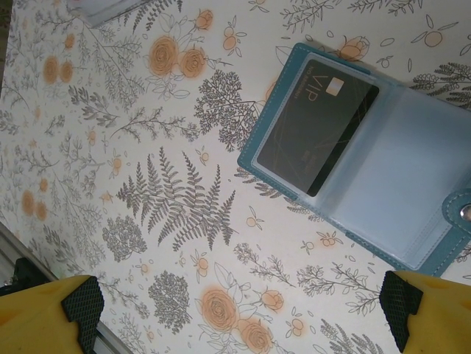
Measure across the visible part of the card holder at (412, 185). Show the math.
Physical size ~ 10.0 cm
Edges: (339, 228), (409, 88)
Apparent size = sqrt((409 - 339)**2 + (228 - 88)**2) = 157 px
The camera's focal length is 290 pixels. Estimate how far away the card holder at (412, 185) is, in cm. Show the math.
Depth = focal length * physical size / apparent size = 290 * 10.0 / 157 = 18.5 cm
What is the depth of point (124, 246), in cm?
32.6
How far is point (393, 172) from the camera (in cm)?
18.2
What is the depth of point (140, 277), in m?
0.314
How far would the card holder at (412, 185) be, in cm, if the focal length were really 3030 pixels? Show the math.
Depth = focal length * physical size / apparent size = 3030 * 10.0 / 157 = 193.0 cm
